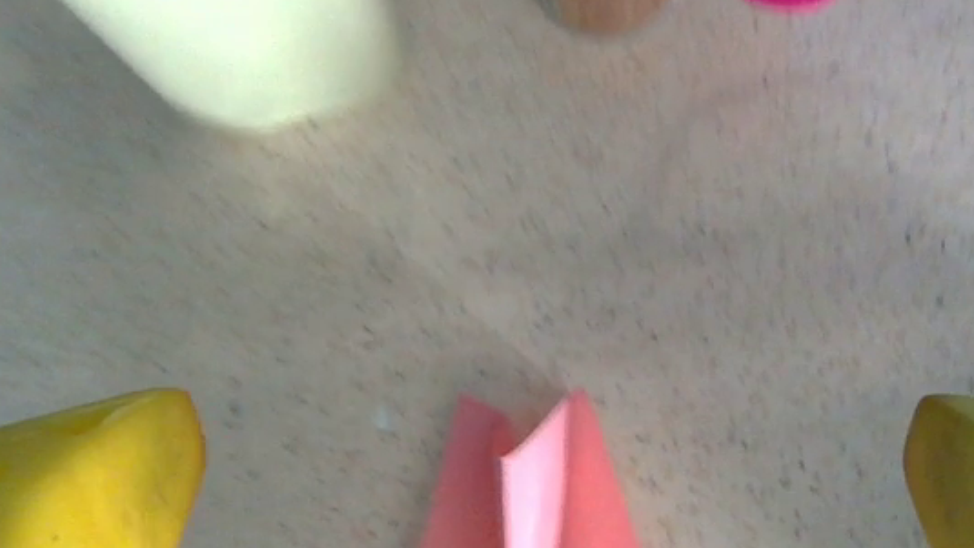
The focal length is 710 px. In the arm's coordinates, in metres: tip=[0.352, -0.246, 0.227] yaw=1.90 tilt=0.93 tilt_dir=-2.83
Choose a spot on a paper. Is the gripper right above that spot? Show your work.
Paper: at (530, 532)
Spot straight below the gripper: (540, 488)
Offset right in the image: about -0.003 m
Offset up in the image: about -0.015 m
Image right, in the arm's axes = (cos(yaw), sin(yaw)) = (cos(1.90), sin(1.90)) = (-0.323, 0.946)
Image up, in the arm's axes = (-sin(yaw), cos(yaw)) = (-0.946, -0.323)
Move = offset right * image right + offset up * image up = -0.003 * (-0.323, 0.946) + (-0.015) * (-0.946, -0.323) = (0.015, 0.002) m
New position = tip + move = (0.352, -0.246) + (0.015, 0.002) = (0.367, -0.244) m
Distance to move = sqrt(0.015^2 + 0.002^2) = 0.015 m
Lined up (within 0.02 m)? 0.015 < 0.02, so yes
